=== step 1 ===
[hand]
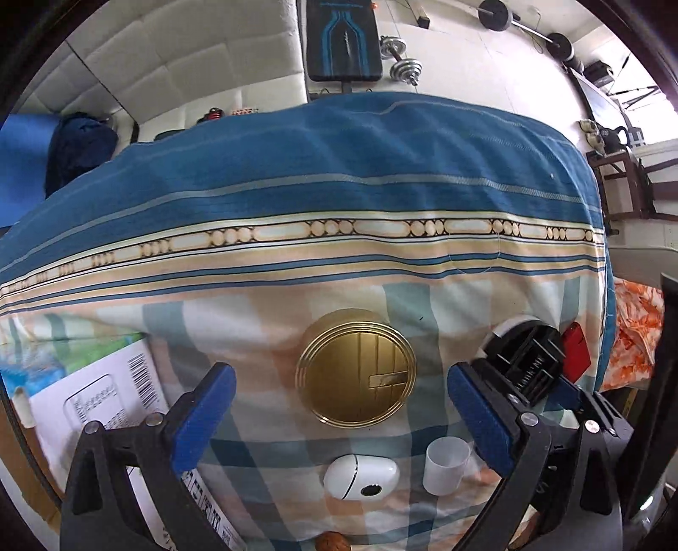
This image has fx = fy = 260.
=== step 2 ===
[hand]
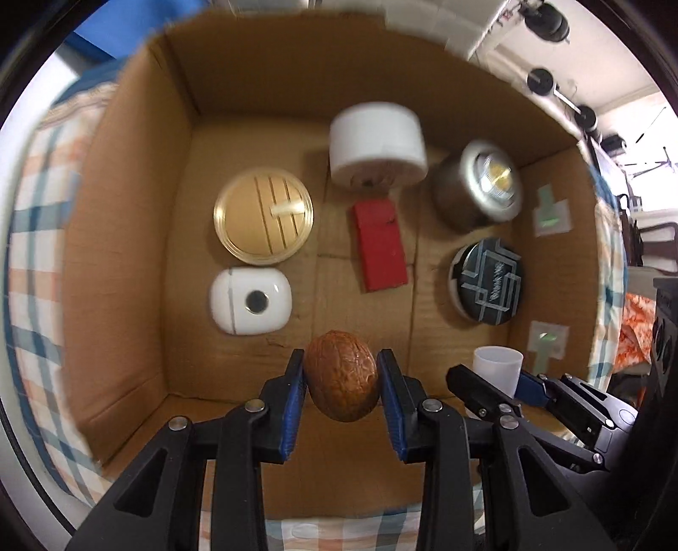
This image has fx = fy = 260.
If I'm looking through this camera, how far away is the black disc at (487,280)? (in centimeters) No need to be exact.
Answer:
19 centimeters
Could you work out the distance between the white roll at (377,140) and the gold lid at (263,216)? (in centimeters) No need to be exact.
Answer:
8 centimeters
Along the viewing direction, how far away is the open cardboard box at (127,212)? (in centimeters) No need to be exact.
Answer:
11 centimeters
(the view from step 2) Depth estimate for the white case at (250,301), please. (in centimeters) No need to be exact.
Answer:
15 centimeters
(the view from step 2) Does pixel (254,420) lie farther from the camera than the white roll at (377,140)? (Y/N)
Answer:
N
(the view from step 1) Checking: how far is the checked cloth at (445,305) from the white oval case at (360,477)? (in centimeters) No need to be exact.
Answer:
13 centimeters
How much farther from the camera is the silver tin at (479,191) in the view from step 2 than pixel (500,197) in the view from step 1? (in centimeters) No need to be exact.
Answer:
3 centimeters
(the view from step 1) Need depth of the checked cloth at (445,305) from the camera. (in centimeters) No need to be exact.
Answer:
14 centimeters
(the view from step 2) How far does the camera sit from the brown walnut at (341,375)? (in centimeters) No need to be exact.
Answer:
9 centimeters
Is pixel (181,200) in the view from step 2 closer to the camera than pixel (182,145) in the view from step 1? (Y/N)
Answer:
N
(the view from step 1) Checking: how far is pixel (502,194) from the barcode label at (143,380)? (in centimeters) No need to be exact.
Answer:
25 centimeters
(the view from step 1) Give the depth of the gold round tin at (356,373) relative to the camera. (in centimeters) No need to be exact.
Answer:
12 centimeters
